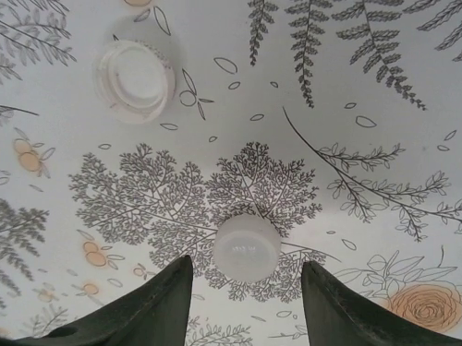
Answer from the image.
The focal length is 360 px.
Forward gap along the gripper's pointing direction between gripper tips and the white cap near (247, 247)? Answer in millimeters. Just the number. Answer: 14
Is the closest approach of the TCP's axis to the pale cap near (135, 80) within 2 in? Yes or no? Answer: No
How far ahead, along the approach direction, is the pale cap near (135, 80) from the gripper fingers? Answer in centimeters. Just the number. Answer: 5.6
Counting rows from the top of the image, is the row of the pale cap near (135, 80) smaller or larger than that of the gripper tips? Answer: Smaller
